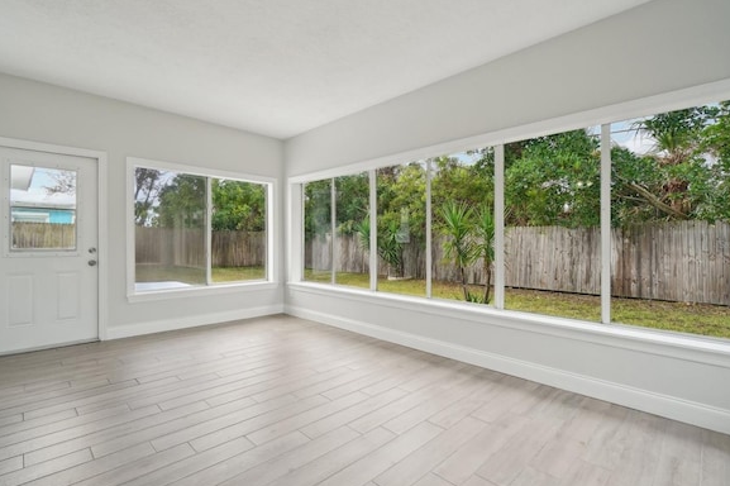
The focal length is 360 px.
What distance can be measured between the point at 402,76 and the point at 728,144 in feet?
8.72

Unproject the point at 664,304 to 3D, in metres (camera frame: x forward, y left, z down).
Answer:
(2.75, -2.26, 0.47)

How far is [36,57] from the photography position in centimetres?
332

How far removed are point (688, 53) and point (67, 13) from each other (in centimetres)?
447

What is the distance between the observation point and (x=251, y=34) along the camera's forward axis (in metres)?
2.98

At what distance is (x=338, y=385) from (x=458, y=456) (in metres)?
1.23

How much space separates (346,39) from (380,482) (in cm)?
321

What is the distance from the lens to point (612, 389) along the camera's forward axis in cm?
274

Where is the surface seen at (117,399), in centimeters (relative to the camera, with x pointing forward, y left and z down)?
(272, 191, 120)

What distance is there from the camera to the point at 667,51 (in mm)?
2563

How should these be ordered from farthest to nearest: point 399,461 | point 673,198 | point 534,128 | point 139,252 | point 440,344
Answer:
point 139,252 → point 440,344 → point 534,128 → point 673,198 → point 399,461

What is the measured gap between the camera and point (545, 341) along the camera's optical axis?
10.1 feet

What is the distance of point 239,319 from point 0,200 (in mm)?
3032

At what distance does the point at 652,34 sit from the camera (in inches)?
103

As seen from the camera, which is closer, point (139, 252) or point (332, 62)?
point (332, 62)

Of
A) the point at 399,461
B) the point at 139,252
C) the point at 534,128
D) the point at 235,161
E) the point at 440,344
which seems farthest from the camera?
the point at 235,161

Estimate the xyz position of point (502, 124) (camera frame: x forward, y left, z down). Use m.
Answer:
(3.41, -1.29, -1.11)

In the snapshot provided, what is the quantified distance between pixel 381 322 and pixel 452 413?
1.97 metres

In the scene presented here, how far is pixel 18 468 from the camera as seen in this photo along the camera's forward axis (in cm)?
189

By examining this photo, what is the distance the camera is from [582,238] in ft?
10.2

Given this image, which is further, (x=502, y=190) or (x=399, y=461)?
(x=502, y=190)

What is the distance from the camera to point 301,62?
3.45 m

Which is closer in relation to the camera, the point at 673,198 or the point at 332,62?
the point at 673,198
